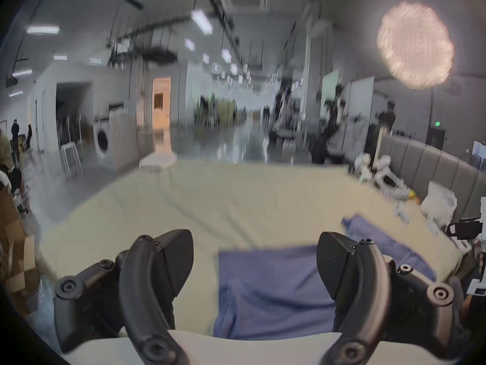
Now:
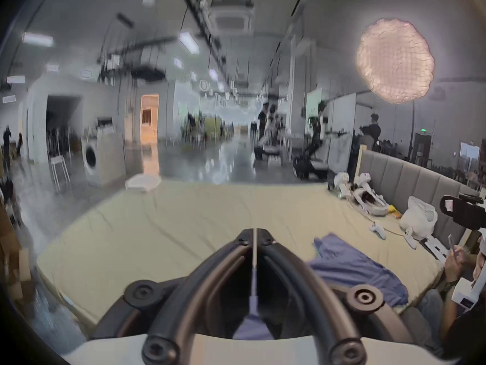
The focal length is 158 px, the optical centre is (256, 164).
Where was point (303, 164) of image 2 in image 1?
[319, 149]
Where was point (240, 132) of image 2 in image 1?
[252, 117]
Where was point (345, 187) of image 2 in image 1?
[366, 170]
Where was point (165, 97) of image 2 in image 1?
[177, 80]
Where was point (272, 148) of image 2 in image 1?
[286, 133]
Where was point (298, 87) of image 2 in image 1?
[313, 70]
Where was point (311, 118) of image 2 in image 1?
[327, 102]
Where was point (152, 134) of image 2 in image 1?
[164, 118]
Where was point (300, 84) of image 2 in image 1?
[315, 67]
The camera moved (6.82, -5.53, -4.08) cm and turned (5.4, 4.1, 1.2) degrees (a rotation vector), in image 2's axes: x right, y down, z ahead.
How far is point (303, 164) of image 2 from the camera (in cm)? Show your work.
Match in image 1: (319, 149)
Lens distortion: small
Without the rotation = (319, 149) rotated by (-5.4, -4.1, -1.2) degrees = (306, 163)
Parallax in x = 306 - 303 = 3 px, too small to triangulate
Depth by eye ~ 286.1 cm
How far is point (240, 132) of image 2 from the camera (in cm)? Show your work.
Match in image 1: (252, 117)
Lens distortion: small
Without the rotation = (252, 117) rotated by (-5.4, -4.1, -1.2) degrees = (240, 133)
Parallax in y = 133 - 132 = 1 px, too small to triangulate
Depth by eye ~ 730.4 cm
